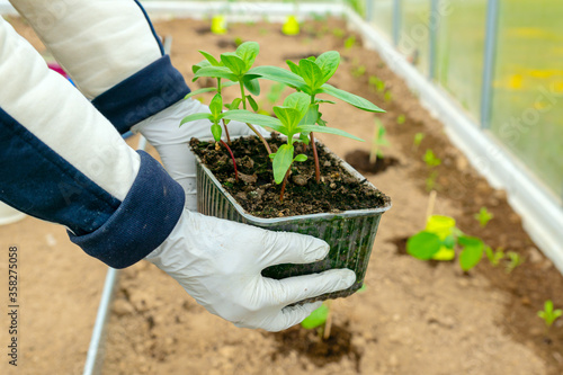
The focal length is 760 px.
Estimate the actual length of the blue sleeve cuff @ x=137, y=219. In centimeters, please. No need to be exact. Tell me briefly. Best guess, 9 cm.
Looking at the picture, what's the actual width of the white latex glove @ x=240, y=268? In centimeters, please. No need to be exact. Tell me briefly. 8 cm wide.
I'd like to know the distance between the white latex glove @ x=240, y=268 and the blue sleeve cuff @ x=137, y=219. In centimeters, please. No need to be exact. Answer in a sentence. The distance is about 10 cm.
